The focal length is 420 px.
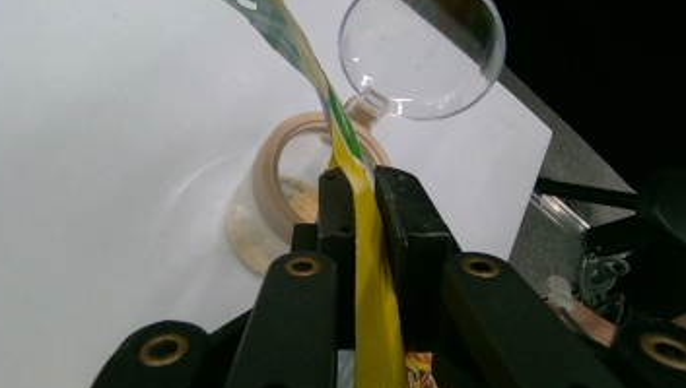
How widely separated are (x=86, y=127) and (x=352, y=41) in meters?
0.184

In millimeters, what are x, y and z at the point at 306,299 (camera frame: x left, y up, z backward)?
(6, -17, -66)

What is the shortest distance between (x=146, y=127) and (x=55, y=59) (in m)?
0.074

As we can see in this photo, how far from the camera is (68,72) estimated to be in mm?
274

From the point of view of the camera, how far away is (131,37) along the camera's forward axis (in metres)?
0.302

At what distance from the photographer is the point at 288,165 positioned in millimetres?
322

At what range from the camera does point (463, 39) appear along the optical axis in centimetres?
20.1

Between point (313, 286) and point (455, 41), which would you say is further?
point (455, 41)

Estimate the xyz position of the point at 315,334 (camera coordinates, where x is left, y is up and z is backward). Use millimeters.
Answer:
(4, -20, -58)

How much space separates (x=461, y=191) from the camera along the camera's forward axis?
0.388 meters

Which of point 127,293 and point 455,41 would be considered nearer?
point 455,41

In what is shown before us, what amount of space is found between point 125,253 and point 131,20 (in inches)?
6.97

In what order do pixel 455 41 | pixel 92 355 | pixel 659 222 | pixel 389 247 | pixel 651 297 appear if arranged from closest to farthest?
pixel 389 247
pixel 455 41
pixel 92 355
pixel 659 222
pixel 651 297

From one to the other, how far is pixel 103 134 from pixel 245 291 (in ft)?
0.460

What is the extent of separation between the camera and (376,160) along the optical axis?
0.241 metres

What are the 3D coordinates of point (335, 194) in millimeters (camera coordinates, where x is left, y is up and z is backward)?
(2, 0, -103)

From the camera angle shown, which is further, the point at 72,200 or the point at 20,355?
the point at 72,200

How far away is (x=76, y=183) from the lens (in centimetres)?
25.3

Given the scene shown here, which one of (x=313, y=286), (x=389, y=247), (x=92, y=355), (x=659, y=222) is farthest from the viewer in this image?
(x=659, y=222)

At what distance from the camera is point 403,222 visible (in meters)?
0.086

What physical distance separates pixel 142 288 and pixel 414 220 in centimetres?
21.9

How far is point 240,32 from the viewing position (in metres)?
0.345

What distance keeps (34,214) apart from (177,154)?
0.092 metres
